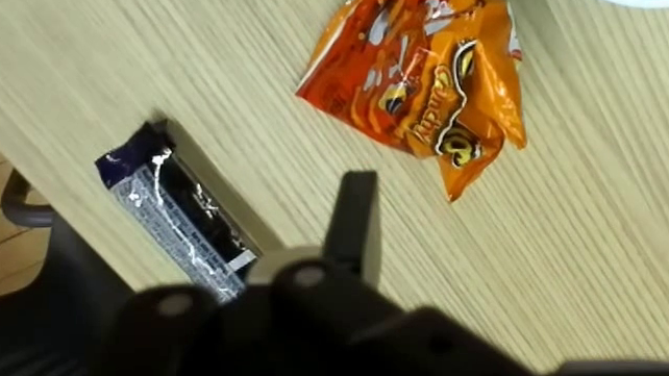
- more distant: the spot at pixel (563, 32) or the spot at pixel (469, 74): The spot at pixel (563, 32)
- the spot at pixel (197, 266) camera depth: 0.41 meters
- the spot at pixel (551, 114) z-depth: 0.37 meters
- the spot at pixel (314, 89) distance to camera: 0.36 meters
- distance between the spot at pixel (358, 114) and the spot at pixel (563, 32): 0.11 meters
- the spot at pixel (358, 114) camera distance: 0.33 meters
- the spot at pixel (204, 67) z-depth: 0.37 meters
